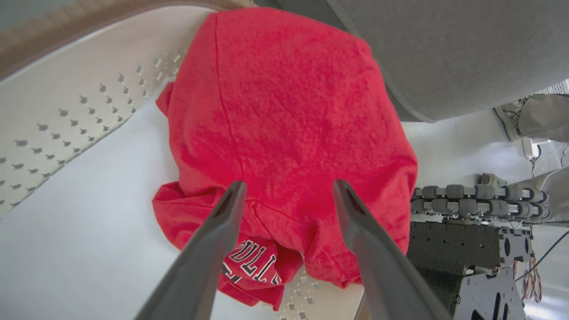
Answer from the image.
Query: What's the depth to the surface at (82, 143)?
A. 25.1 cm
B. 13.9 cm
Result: B. 13.9 cm
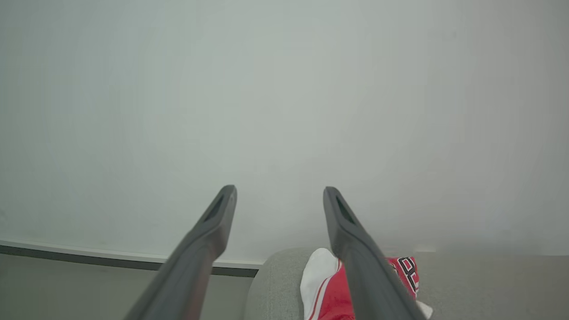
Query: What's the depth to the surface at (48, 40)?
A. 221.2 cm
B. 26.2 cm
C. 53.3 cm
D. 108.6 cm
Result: C. 53.3 cm
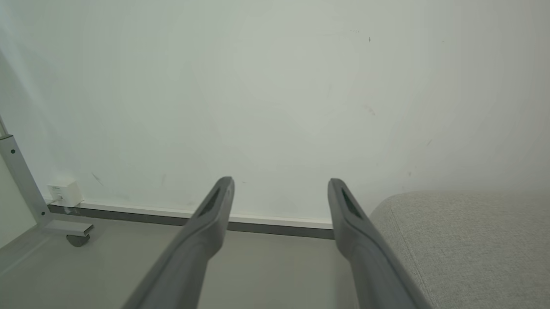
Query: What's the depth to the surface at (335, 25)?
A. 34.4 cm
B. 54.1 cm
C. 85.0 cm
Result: B. 54.1 cm
